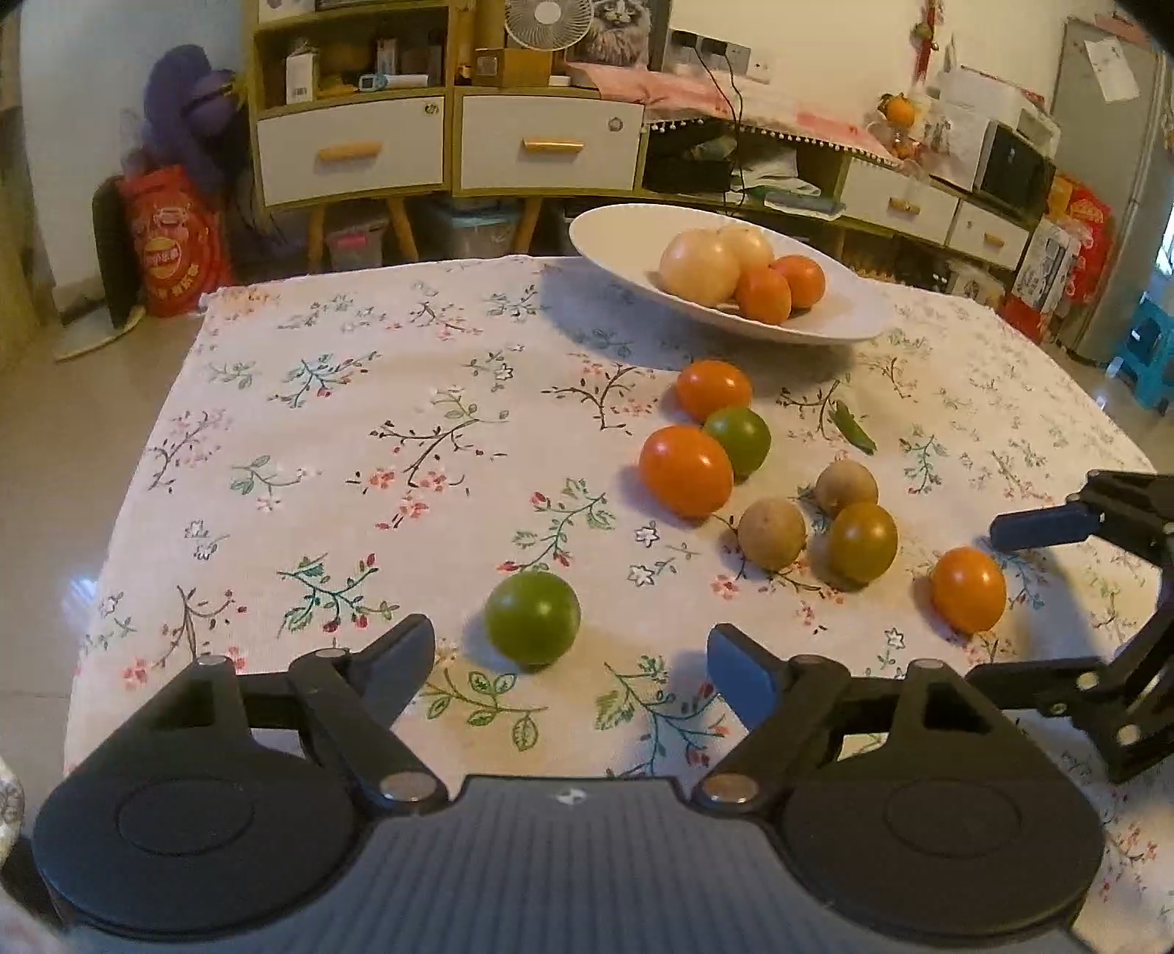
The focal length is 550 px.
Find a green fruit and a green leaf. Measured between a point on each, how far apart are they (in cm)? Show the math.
Green fruit: at (533, 618), depth ≈ 14.6 cm
Green leaf: at (852, 426), depth ≈ 26.1 cm
Difference across the image ≈ 17.4 cm
Depth difference = 26.1 − 14.6 = 11.5 cm
Total distance = √(difference across the image² + depth difference²) = √(17.4² + 11.5²) = 20.9 cm
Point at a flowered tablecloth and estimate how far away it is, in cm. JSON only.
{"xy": [367, 456], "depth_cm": 20.7}
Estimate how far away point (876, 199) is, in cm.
109.1
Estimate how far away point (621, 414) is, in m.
0.247
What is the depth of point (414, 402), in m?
0.232
